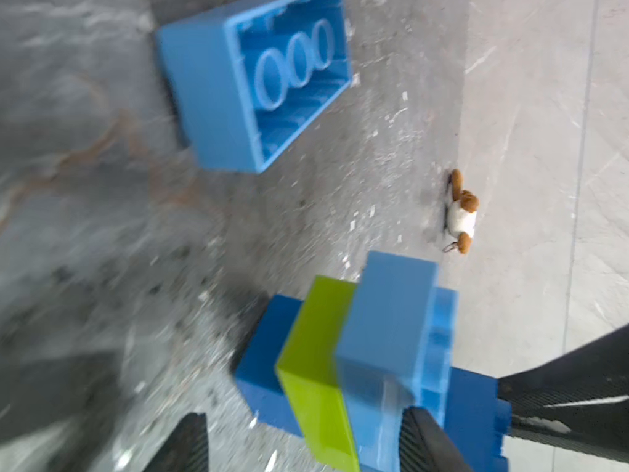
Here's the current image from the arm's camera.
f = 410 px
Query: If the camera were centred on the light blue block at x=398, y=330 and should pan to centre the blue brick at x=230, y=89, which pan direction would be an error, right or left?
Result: right
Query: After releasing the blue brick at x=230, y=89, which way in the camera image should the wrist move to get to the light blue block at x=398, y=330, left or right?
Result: right
